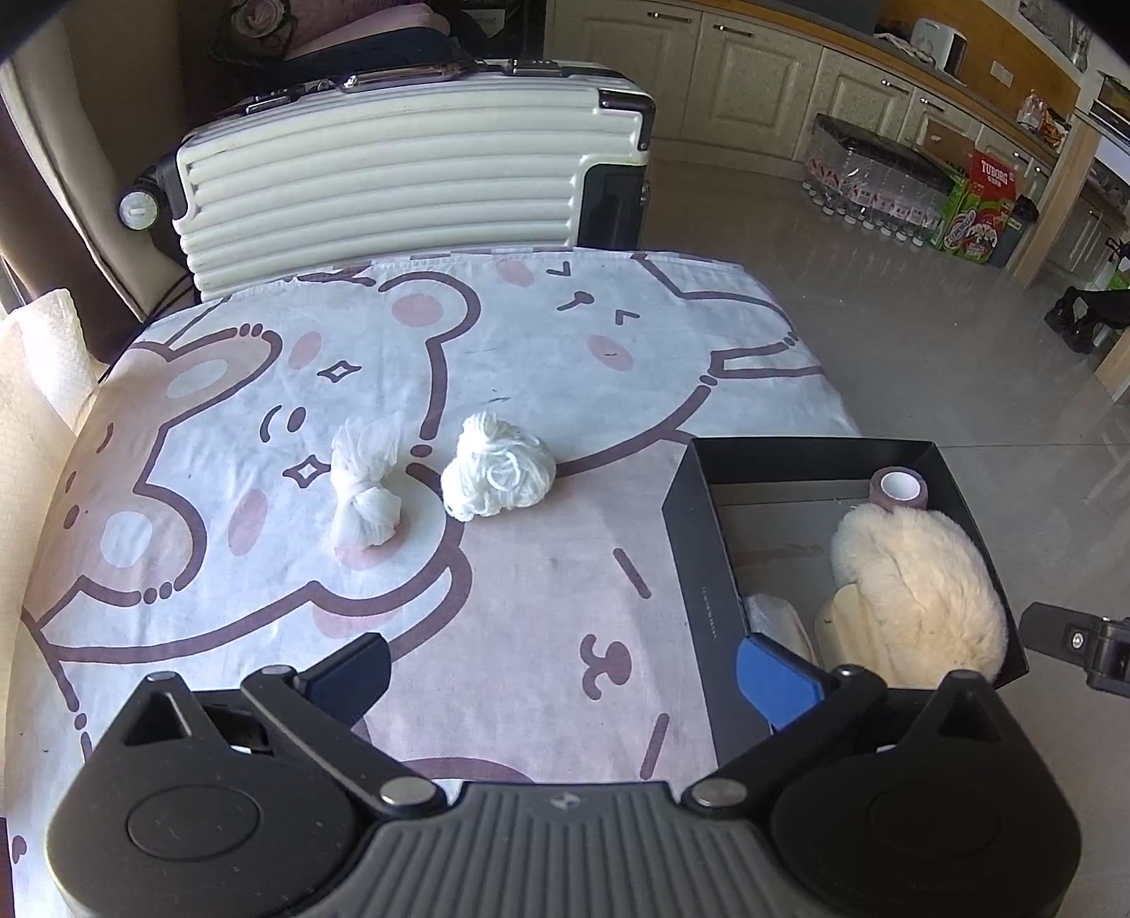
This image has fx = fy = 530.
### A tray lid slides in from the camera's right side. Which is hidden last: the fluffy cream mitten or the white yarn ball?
the white yarn ball

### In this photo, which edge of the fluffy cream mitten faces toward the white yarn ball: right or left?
left

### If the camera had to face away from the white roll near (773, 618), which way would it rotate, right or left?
left

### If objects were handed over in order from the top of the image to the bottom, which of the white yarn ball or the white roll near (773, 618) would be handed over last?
the white roll

